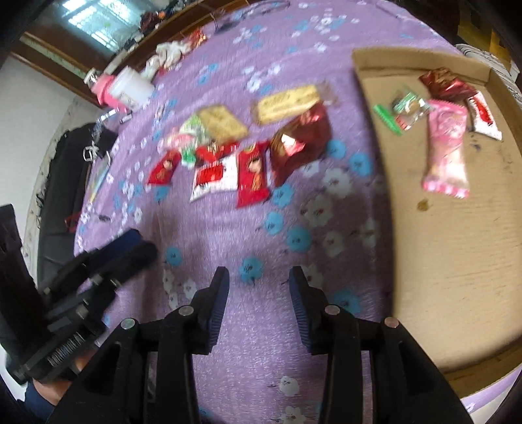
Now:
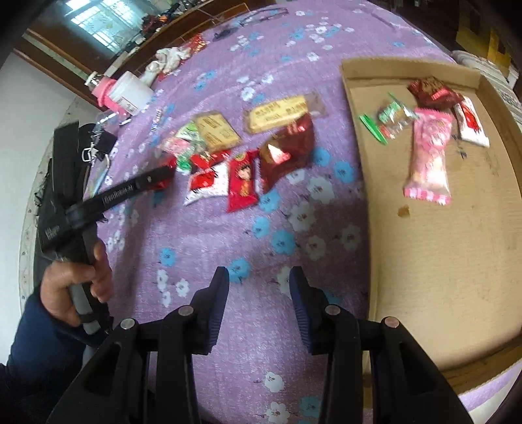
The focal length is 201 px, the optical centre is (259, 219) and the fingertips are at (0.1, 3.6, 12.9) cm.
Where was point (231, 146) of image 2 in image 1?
[239, 138]
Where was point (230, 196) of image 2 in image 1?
[240, 190]
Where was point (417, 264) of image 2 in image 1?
[437, 260]
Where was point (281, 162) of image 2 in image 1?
[294, 154]
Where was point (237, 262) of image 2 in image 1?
[249, 260]
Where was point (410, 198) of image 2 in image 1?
[429, 191]
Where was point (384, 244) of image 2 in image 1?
[404, 239]
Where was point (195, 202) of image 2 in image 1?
[202, 197]
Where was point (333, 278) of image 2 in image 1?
[351, 276]
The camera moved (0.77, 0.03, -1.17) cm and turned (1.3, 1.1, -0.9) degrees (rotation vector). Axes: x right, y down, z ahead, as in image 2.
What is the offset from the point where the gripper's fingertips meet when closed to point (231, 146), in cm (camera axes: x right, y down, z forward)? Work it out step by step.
Match in image 1: (239, 138)
Lens distortion: small
Without the rotation = (239, 138) rotated by (-1.3, -1.1, 0.9) degrees = (237, 143)
Disparity in x = 237 - 231 = 6 px, too small to triangulate
Depth ≈ 21.4 cm
Right of the camera ≈ -3.2 cm
Down from the camera ≈ -8.2 cm
Offset = (right, down, depth) - fingertips = (-3.2, -8.2, 21.4) - (0.1, 3.6, 12.9) = (-3.3, -11.8, 8.5) cm
Between the fingers? no
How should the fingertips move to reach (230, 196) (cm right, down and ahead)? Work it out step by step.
Match in image 1: (240, 190)
Lens distortion: small
Without the rotation = (240, 190) rotated by (-1.3, -1.1, 0.9) degrees = (237, 194)
Disparity in x = 237 - 230 = 7 px, too small to triangulate
Depth ≈ 18.6 cm
Right of the camera = (x - centre x) · depth / focal length = (230 - 259) · 18.6 / 201 = -2.7 cm
Down from the camera = (y - centre y) · depth / focal length = (196 - 219) · 18.6 / 201 = -2.1 cm
Offset = (right, down, depth) - fingertips = (-2.7, -2.1, 18.6) - (0.1, 3.6, 12.9) = (-2.8, -5.7, 5.7) cm
Between the fingers? no
